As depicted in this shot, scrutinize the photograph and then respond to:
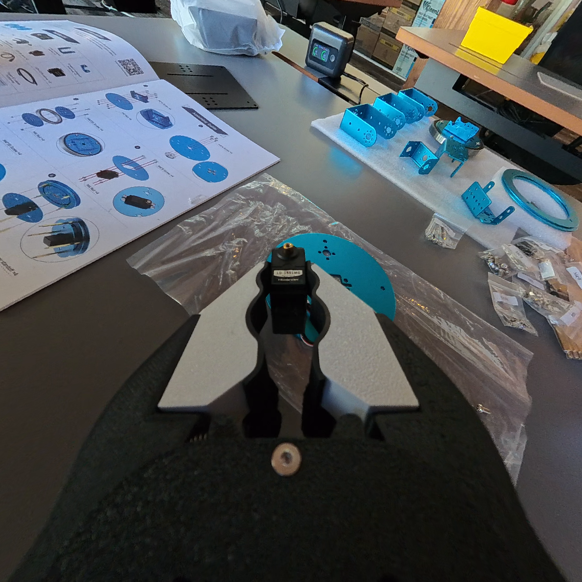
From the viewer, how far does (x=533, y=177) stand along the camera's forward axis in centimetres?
38.1

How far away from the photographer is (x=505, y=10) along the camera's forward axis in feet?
5.373

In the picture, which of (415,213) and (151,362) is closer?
(151,362)

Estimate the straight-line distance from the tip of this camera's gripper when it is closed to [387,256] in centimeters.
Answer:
14.0

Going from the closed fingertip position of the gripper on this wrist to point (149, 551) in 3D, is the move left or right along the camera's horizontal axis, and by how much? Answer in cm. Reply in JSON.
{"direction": "left", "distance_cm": 2.2}

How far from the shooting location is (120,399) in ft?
0.213

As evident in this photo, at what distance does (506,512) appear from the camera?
4.6 cm

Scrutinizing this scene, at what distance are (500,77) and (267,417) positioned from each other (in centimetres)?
127.1

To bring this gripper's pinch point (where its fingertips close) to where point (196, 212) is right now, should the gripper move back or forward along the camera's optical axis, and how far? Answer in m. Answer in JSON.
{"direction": "forward", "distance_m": 0.074}

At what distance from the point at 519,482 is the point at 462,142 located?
458 mm

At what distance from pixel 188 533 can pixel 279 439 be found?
21 millimetres

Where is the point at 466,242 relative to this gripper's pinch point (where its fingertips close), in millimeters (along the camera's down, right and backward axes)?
(-43, 210, -140)

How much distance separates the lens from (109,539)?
4.0 cm

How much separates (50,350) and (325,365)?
0.550 feet

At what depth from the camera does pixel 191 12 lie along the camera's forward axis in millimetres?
383

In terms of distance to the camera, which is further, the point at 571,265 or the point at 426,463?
the point at 571,265

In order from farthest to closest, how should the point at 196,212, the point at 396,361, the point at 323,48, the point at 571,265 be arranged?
the point at 323,48 > the point at 571,265 > the point at 196,212 > the point at 396,361

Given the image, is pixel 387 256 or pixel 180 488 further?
pixel 387 256

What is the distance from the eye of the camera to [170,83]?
336 millimetres

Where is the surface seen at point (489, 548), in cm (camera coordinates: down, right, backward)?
(4.1, 3.2, -3.9)

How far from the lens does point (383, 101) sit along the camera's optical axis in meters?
0.424

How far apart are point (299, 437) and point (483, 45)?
1.528m

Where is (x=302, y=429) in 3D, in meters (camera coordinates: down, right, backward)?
(0.085, 0.007, -0.150)

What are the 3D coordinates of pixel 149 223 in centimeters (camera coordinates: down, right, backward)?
(-5.7, -12.0, -20.6)

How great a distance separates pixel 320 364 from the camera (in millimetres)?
74

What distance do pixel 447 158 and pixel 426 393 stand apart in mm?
461

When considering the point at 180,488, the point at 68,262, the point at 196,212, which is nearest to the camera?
the point at 180,488
